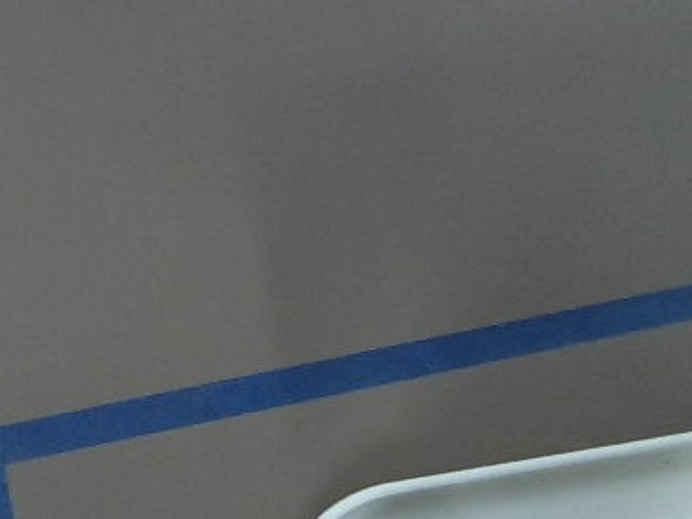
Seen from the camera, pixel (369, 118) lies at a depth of 9.7in.
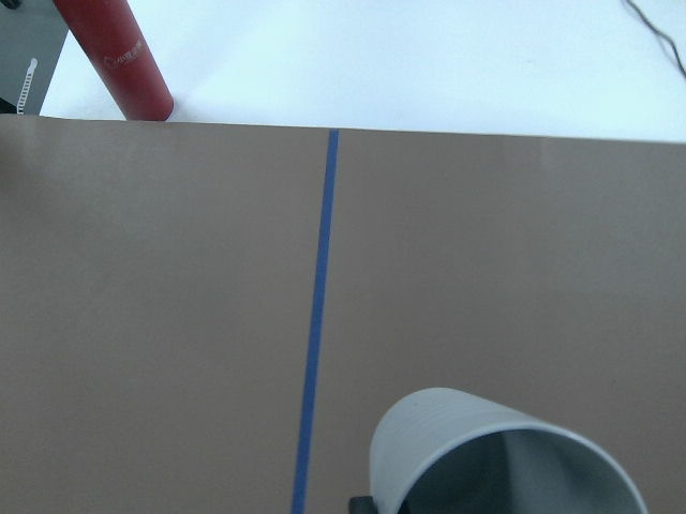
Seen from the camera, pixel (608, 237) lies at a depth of 18.0in.
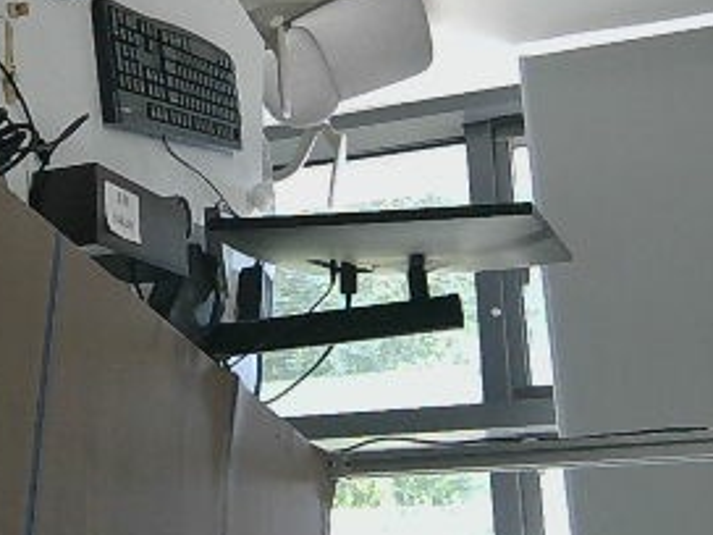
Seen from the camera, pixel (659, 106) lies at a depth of 115.6in.
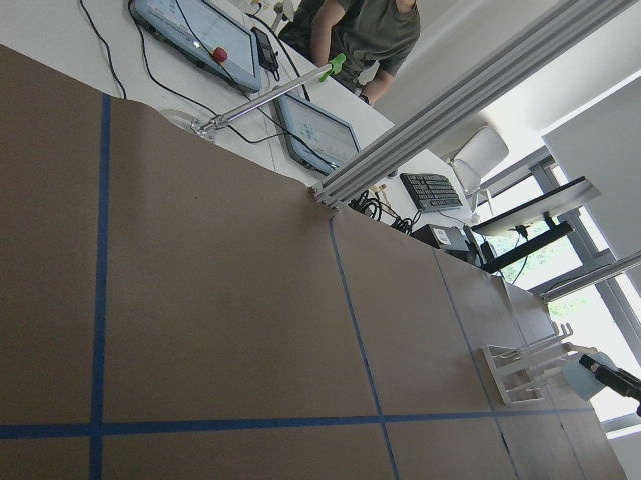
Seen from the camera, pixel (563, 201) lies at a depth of 52.8in.
